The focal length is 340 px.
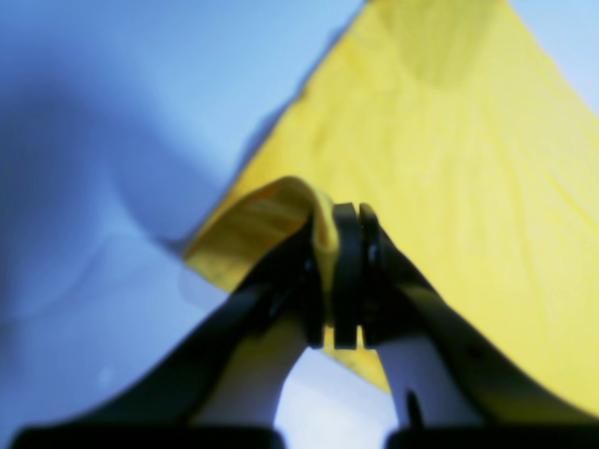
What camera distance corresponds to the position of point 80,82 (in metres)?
0.179

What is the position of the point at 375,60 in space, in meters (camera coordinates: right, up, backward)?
(0.060, 0.128, -0.260)

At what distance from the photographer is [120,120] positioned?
0.597 ft

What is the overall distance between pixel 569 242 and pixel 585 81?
0.256 m

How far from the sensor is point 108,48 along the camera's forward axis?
0.188 m

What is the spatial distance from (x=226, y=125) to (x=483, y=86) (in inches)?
9.95

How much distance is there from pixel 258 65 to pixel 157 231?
122 mm

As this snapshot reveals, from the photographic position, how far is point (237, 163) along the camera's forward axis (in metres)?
0.198

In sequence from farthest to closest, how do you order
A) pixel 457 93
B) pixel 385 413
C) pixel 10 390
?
pixel 457 93 > pixel 385 413 > pixel 10 390

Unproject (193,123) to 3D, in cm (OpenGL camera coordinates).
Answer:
(-5.7, 5.6, -19.5)

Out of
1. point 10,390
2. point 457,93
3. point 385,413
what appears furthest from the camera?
point 457,93

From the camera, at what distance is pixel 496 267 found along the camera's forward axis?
0.259m

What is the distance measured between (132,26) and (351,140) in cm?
14.0

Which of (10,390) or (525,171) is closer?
(10,390)

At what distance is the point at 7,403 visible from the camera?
0.139 m

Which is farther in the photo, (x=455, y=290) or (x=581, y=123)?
(x=581, y=123)

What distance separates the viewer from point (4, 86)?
0.541 feet

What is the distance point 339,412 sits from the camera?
0.184 m

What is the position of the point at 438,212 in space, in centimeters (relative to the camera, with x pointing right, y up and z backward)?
(10.6, 0.9, -24.8)

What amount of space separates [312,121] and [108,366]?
17.2 cm

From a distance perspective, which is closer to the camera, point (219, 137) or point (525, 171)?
point (219, 137)

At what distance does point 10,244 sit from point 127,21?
0.128 metres

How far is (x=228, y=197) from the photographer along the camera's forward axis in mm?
191
